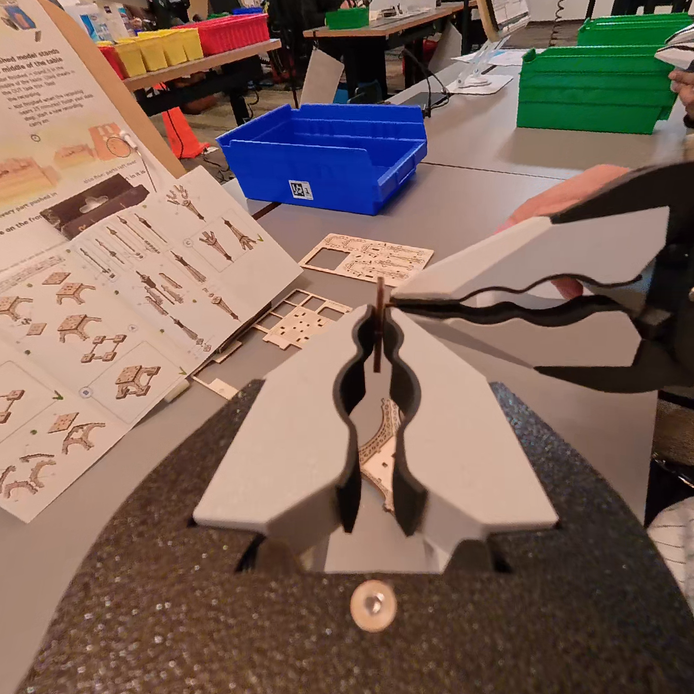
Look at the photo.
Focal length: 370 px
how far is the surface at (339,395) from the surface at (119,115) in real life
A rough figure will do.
0.51m
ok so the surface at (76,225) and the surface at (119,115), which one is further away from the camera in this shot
the surface at (119,115)
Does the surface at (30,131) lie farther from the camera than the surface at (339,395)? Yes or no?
yes
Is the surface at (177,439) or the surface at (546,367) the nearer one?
the surface at (546,367)
